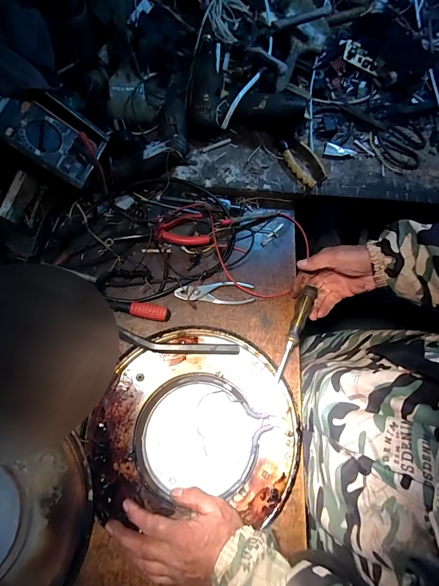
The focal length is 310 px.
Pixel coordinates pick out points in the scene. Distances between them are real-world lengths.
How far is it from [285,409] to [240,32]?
0.71 metres

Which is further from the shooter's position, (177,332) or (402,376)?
(177,332)

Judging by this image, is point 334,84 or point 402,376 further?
point 334,84

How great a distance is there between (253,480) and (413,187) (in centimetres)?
57.6

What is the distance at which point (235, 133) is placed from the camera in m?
0.56

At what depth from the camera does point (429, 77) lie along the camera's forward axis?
0.61 meters

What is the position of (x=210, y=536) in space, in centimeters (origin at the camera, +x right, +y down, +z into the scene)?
(-1.1, 28.4, 36.6)

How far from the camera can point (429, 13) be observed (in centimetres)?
65.8

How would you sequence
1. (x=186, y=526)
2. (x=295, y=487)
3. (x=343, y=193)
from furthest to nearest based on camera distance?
(x=343, y=193) > (x=295, y=487) > (x=186, y=526)

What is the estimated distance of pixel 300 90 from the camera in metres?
0.57

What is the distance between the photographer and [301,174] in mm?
539

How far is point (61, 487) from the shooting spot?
39.9 cm

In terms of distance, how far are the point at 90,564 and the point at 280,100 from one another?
0.70 meters

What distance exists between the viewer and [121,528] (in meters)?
0.38

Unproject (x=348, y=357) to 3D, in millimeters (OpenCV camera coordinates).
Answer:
(220, 109, 535)

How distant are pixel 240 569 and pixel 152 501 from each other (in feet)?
0.44

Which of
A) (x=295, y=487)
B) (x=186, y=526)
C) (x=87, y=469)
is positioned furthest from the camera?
(x=295, y=487)

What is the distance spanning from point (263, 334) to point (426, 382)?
0.743ft

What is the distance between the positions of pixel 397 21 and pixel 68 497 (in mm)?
1003

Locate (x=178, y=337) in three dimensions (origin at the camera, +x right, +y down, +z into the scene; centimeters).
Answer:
(-6.2, 6.6, 46.8)

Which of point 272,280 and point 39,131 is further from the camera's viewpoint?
point 272,280

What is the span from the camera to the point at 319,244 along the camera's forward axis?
4.143 feet

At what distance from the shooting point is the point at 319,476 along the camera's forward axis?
419mm
